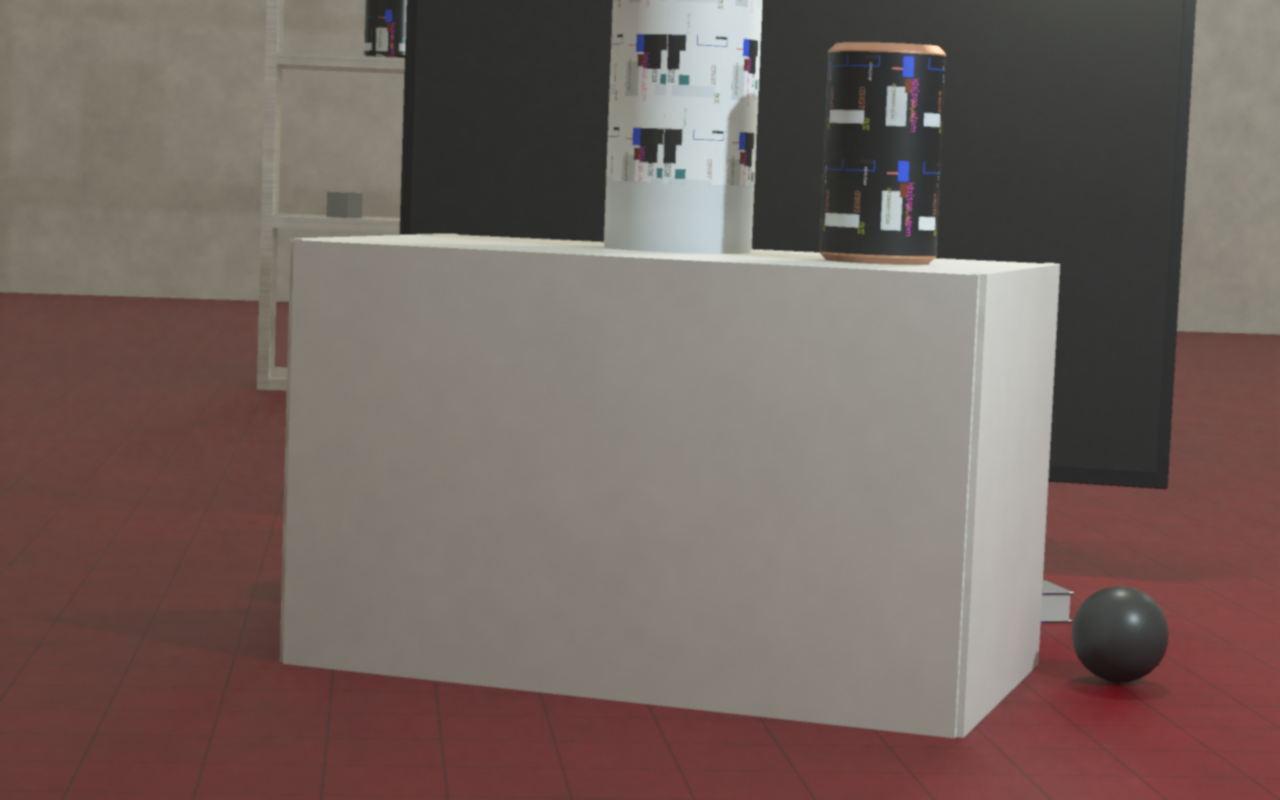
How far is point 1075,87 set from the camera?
185.9 cm

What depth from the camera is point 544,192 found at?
6.424 ft

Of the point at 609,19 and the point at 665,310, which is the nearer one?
the point at 665,310

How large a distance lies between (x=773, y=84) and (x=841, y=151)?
1.686 feet

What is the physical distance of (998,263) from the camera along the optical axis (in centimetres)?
149.9

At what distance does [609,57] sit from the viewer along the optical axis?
76.28 inches

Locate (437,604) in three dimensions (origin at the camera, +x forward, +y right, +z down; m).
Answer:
(1.418, -0.114, 0.115)

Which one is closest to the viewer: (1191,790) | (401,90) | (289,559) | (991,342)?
(1191,790)

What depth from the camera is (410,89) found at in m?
1.977

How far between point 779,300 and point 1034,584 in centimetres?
28.4

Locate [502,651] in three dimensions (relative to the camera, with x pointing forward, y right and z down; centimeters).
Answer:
(140.8, -7.7, 14.0)

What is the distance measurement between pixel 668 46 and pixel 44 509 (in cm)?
81.2

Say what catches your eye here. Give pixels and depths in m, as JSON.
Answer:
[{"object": "can", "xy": [882, 153], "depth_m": 1.395}]

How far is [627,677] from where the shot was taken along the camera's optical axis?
1385mm

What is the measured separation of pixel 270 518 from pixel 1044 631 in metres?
0.677

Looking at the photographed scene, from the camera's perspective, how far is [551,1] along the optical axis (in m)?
1.944

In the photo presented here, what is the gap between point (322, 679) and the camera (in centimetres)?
141.3

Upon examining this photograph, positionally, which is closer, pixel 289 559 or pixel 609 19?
pixel 289 559
